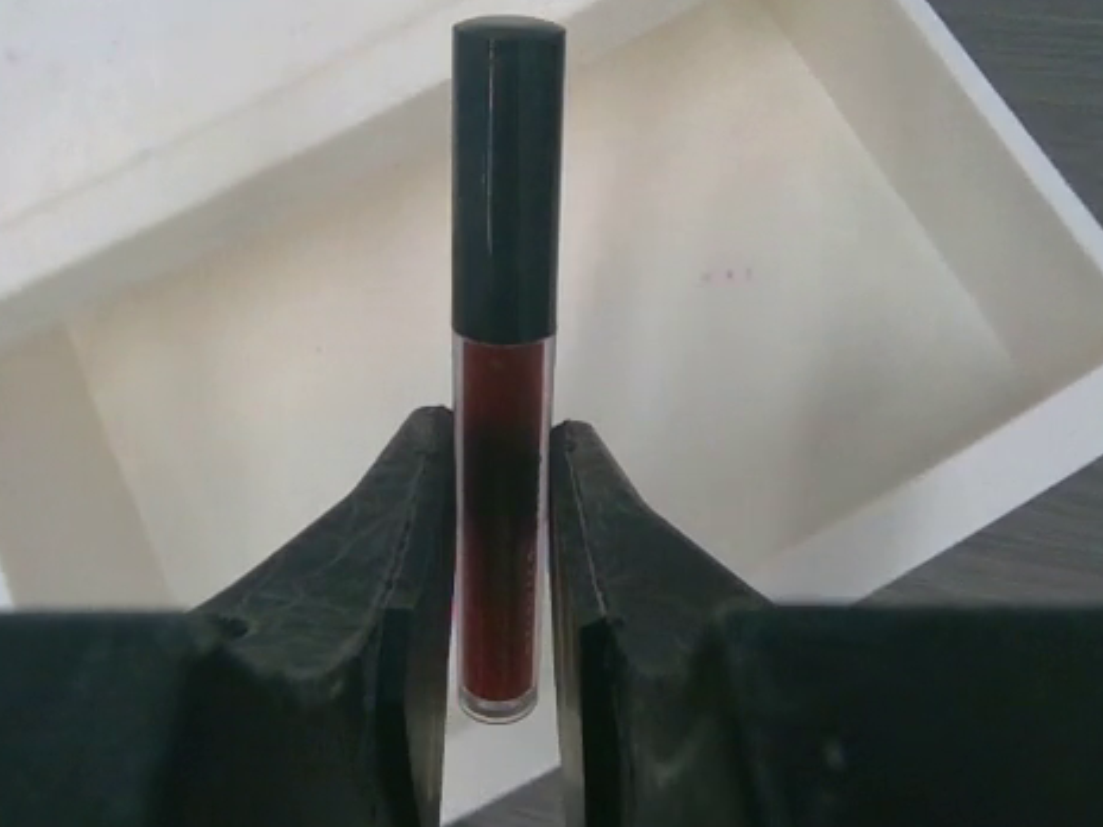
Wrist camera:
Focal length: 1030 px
[request] Grasp planning: width of the dark red gloss tube, in centimeters?
[reply] 1.2 cm
[request] Need depth of the dark red gloss tube from the camera. Use centimeters.
[reply] 11.5 cm
